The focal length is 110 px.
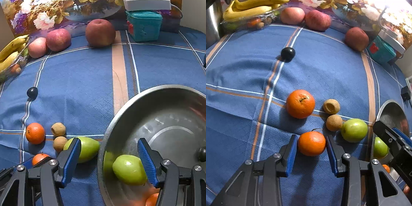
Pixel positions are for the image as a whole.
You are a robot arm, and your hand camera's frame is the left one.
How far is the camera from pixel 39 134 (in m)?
0.171

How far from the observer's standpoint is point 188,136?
148 millimetres

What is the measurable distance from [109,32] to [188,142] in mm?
283

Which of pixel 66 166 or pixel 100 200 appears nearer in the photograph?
pixel 66 166

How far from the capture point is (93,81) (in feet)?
0.719

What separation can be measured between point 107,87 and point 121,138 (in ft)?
0.312

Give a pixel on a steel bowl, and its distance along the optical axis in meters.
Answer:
[174,92], 0.159 meters

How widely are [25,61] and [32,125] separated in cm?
26.3

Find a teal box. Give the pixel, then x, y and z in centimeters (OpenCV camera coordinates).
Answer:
[143, 27], at (9.6, -18.8, 22.4)

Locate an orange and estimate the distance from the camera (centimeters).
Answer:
(152, 202), 9.6 centimeters

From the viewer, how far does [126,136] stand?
0.161 meters

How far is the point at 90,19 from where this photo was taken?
281 mm

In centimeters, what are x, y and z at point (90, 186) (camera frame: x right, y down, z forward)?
(-2.1, 12.7, 14.0)

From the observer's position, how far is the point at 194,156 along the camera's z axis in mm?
129

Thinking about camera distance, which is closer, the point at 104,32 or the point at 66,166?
the point at 66,166

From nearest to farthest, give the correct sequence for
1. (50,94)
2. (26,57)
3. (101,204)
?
1. (101,204)
2. (50,94)
3. (26,57)

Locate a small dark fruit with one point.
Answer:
(205, 154)

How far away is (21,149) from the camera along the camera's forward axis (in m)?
0.184

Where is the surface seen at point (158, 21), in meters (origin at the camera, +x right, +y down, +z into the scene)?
(0.133, -0.203, 0.204)

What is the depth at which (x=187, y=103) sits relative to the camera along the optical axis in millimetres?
158

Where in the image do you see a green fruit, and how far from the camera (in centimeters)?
(129,170), 11.6 centimeters

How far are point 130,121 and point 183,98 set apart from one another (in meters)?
0.102
